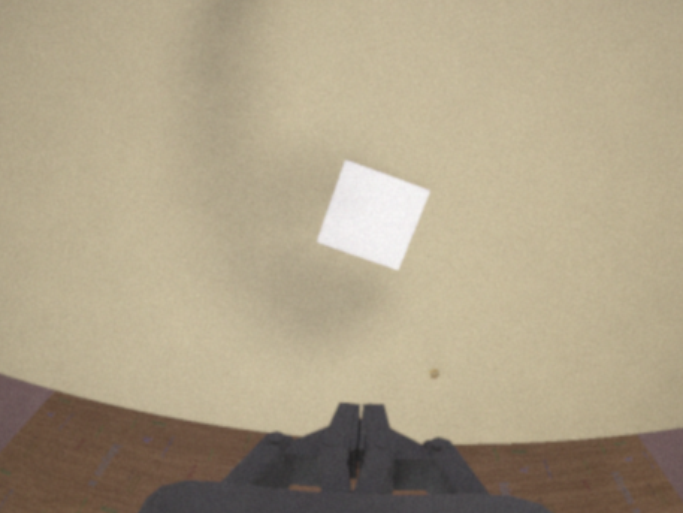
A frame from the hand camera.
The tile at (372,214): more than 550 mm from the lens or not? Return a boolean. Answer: False
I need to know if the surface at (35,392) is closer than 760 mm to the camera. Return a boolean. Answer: False
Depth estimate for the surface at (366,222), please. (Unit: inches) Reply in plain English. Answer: The surface at (366,222) appears at a camera distance of 16.7 in.
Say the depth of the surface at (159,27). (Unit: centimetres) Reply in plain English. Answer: The camera is separated from the surface at (159,27) by 37.7 cm.
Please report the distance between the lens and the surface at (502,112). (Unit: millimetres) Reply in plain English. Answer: The surface at (502,112) sits 382 mm from the camera.
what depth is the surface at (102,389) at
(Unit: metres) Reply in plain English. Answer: The surface at (102,389) is at a depth of 0.524 m.
